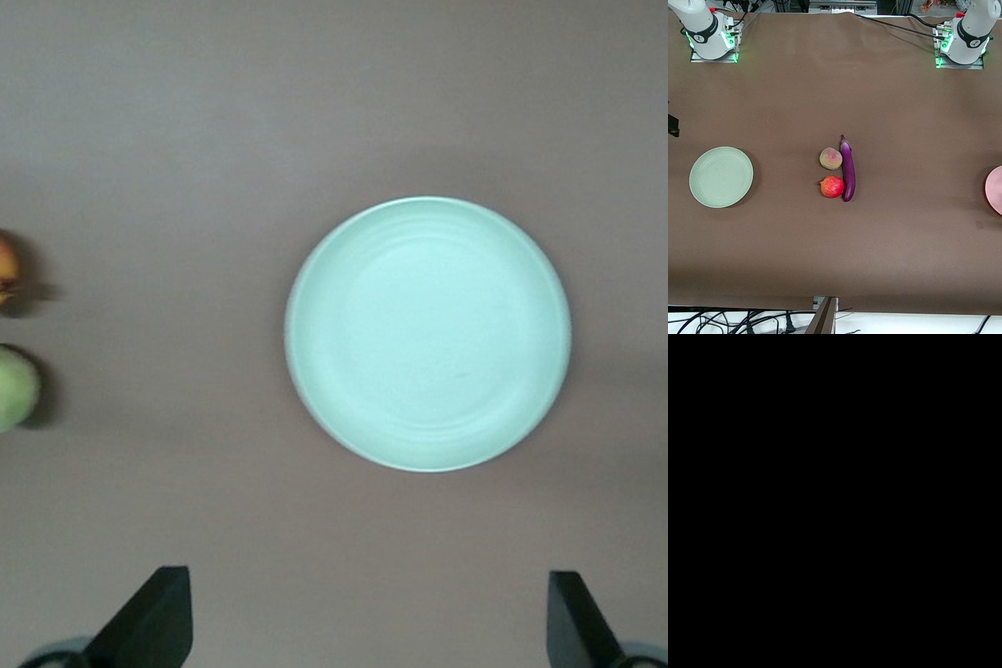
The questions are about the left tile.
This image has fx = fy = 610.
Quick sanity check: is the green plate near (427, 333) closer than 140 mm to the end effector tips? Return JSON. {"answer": false}
